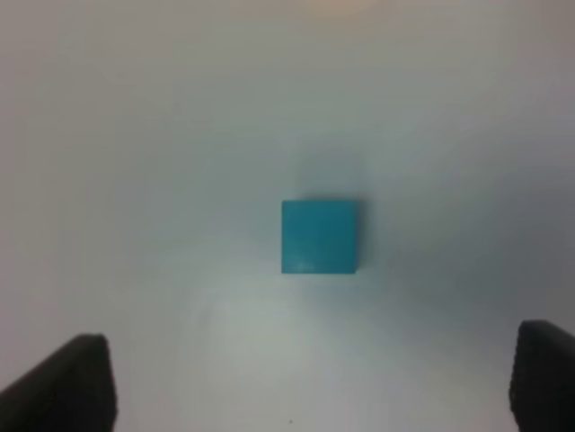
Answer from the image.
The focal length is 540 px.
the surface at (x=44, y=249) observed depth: 0.327 metres
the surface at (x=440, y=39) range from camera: 0.303 metres
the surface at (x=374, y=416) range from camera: 0.294 metres
